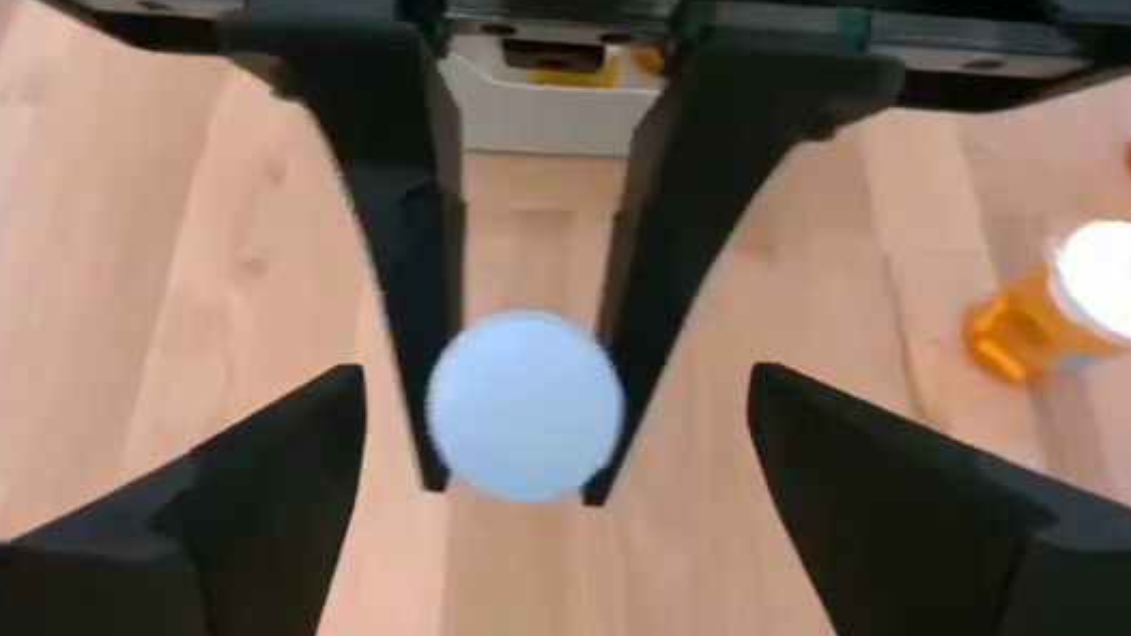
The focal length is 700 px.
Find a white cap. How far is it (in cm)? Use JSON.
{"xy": [523, 400], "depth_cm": 9.5}
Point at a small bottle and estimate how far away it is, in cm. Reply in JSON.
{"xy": [1091, 310], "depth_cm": 22.8}
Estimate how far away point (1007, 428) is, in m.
0.277
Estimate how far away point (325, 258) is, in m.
0.324
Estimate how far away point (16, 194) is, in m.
0.347
